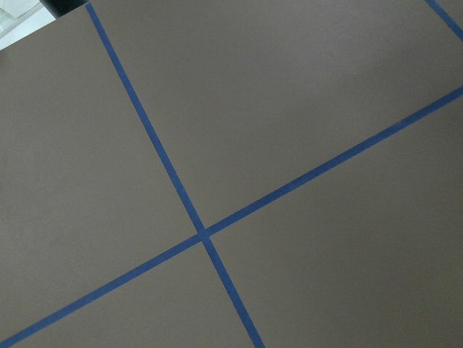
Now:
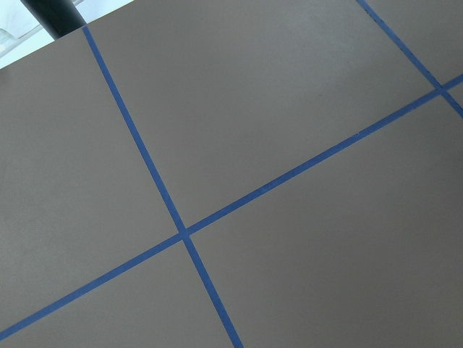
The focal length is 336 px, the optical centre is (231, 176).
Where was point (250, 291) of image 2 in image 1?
[278, 299]
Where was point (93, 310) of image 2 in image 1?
[105, 318]
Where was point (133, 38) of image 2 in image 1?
[143, 15]
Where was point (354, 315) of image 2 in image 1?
[396, 328]
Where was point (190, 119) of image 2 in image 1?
[208, 106]
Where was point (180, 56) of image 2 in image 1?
[196, 35]
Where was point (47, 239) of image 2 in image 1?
[53, 239]
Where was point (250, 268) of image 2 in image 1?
[278, 274]
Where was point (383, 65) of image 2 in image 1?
[427, 44]
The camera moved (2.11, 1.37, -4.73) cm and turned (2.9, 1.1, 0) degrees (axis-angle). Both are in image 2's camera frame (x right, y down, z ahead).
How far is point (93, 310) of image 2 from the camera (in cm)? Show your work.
Same point in image 1: (105, 318)
Lens distortion: small
Without the rotation = (105, 318) rotated by (-2.9, -1.1, 0) degrees = (95, 340)
Disparity in y = 340 - 310 = 30 px
Pixels from centre = 340 - 176 = 164 px
Depth = (focal length * move down - pixels from centre * move ahead) / disparity = (336 * 1.37 - 164 * (-4.73)) / 30 = (460.32 - (-775.72)) / 30 = 1236.04 / 30 = 41.2 cm
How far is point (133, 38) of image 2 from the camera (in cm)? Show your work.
Same point in image 1: (143, 15)
Lens distortion: small
Without the rotation = (143, 15) rotated by (-2.9, -1.1, 0) degrees = (138, 35)
Disparity in x = 138 - 133 = 5 px, too small to triangulate
Depth by eye ~ 54.2 cm
